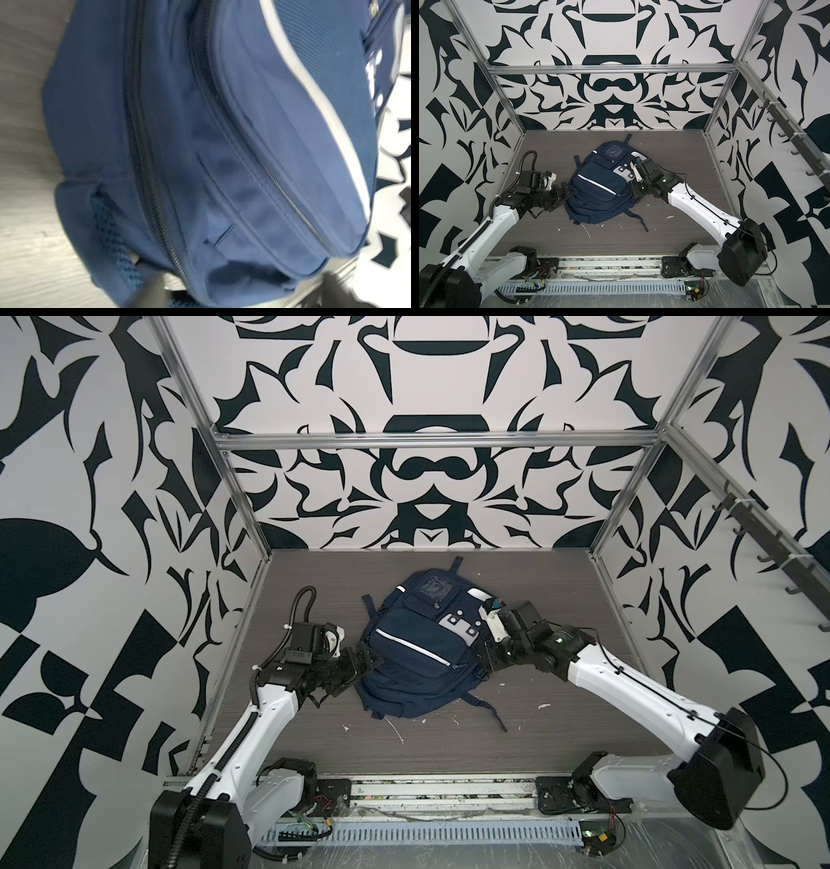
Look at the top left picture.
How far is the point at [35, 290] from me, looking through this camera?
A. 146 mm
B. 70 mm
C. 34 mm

A

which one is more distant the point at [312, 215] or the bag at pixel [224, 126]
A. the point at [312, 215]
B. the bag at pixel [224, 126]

A

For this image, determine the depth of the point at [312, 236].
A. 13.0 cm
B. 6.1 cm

A

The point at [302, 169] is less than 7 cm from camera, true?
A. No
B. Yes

A

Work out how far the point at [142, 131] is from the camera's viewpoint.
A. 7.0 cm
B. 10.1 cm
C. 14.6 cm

B

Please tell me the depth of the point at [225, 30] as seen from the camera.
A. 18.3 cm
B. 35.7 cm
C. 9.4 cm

C

